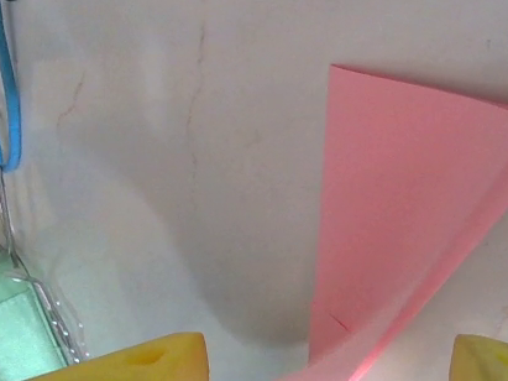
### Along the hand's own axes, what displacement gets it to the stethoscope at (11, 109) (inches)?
left by 9.7, down by 1.8 and forward by 11.4

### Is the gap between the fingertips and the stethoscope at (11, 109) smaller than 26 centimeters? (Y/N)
N

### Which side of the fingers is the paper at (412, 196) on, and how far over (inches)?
right by 1.1

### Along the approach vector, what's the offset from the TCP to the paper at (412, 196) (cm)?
8.1

